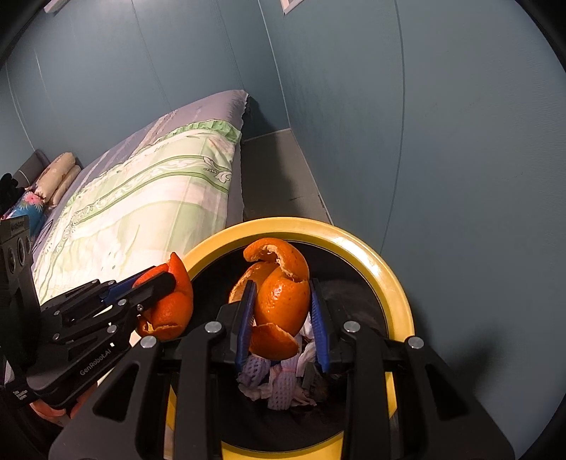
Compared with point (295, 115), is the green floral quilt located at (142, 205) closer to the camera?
Yes
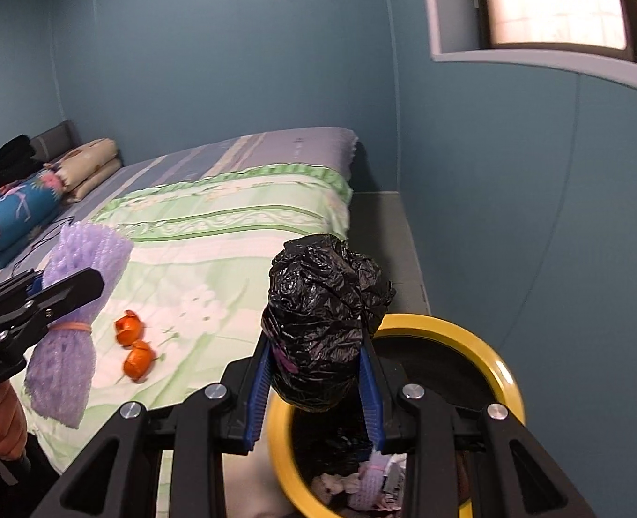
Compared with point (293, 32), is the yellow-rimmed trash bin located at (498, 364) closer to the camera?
Yes
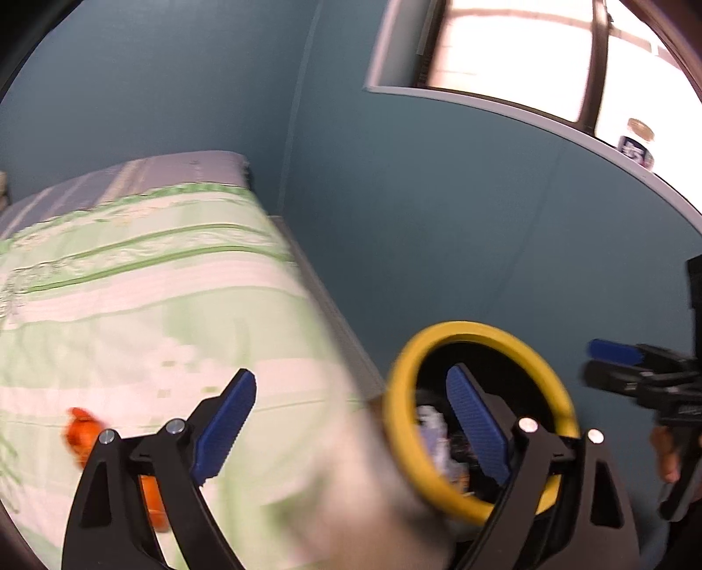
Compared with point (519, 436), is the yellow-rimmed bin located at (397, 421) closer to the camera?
No
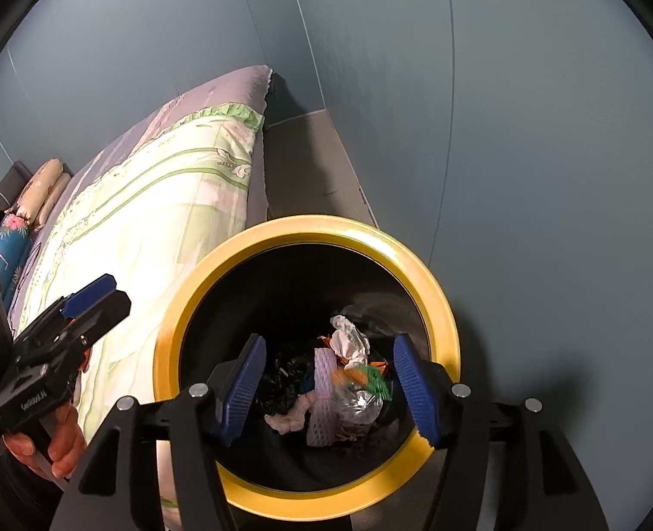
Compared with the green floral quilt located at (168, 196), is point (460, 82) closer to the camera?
Yes
